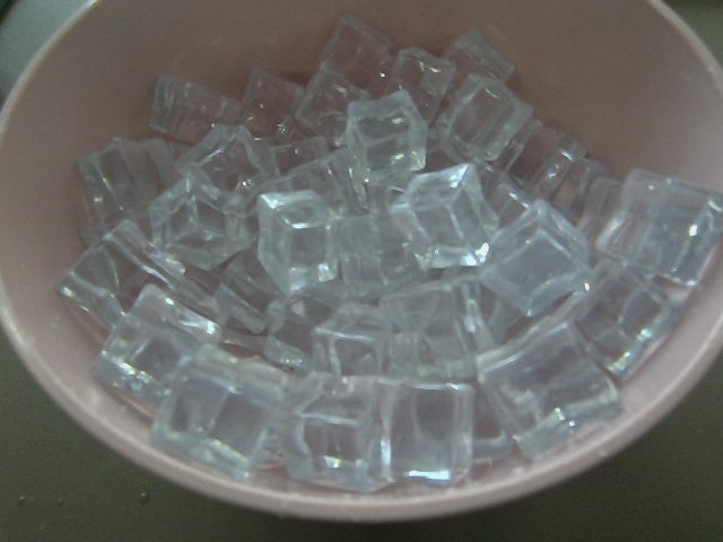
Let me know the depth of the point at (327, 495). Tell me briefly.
10.5 centimetres, roughly.
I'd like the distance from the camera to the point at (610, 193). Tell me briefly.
About 16.0 centimetres from the camera.
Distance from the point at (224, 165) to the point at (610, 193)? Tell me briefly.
Close to 12.4 centimetres.
